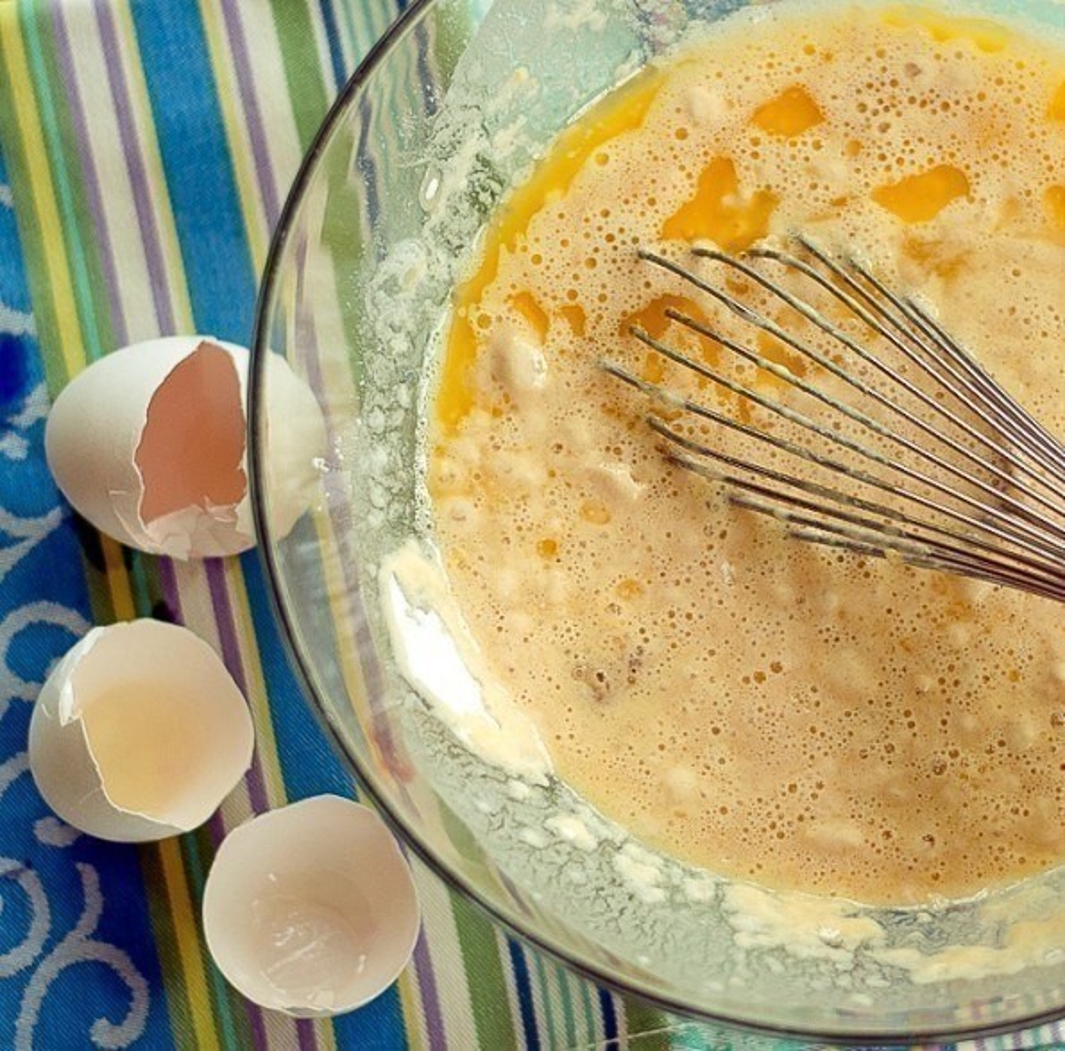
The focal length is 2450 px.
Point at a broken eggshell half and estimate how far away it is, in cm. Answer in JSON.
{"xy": [181, 444], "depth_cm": 48.3}
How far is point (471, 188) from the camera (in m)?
0.499
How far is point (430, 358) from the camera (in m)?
0.499
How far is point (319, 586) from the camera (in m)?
0.456
